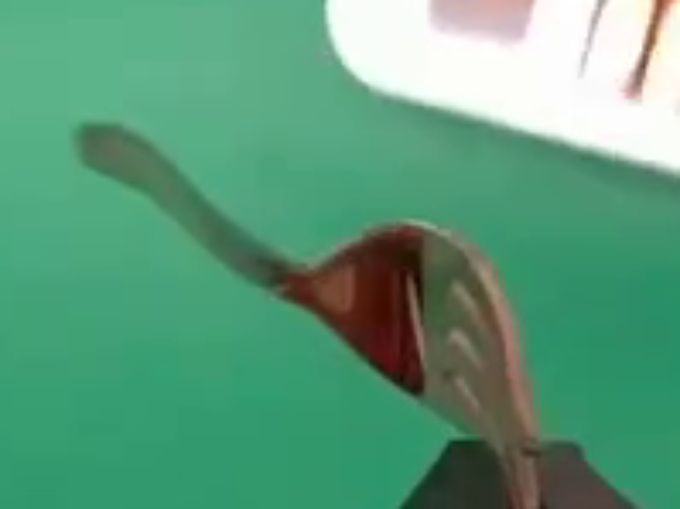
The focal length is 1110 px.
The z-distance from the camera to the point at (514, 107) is 310 millimetres.
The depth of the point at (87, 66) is 360 millimetres.
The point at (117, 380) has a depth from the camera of 364 millimetres.
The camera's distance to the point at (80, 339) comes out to 366 millimetres.
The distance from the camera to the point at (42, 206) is 366 millimetres.
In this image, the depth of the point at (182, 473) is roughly 360 millimetres.
